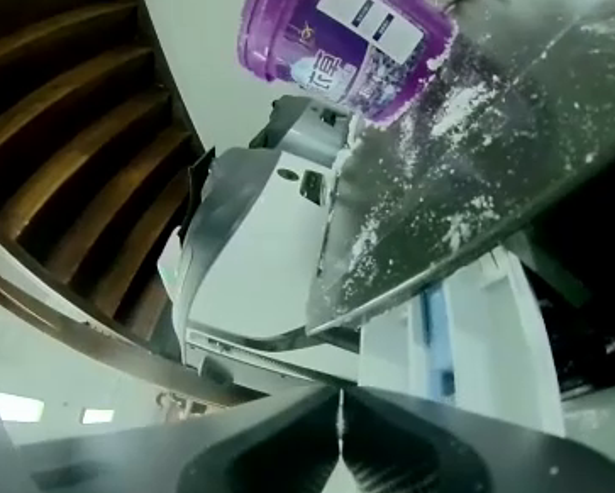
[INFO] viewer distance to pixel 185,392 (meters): 1.21
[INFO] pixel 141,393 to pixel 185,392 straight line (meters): 3.34
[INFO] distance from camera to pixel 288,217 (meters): 0.50
